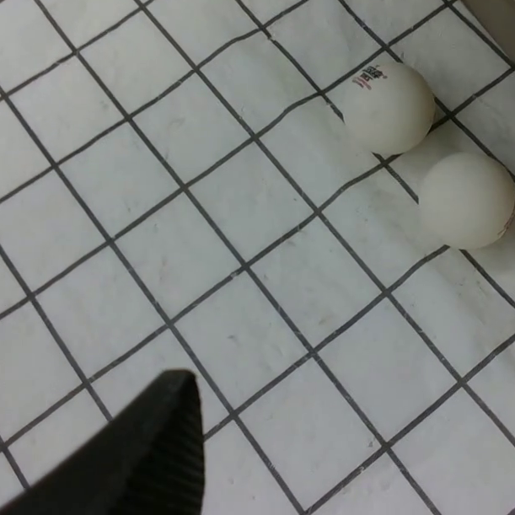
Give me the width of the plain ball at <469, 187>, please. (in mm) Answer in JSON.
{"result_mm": 39}

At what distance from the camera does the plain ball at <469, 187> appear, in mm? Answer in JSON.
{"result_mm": 302}

